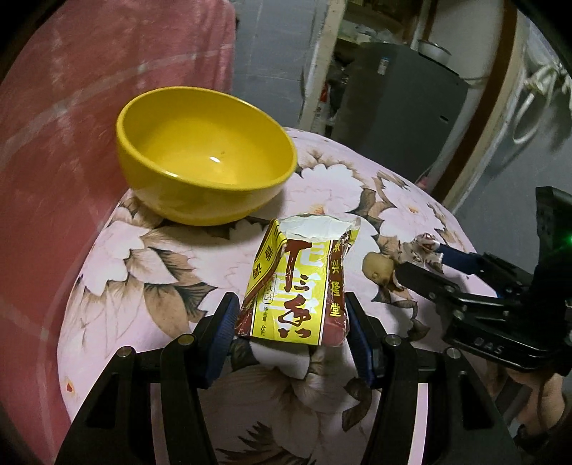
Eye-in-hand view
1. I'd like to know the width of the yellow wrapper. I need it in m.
I'd say 0.048 m.
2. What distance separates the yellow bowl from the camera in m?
It's 0.192 m away.
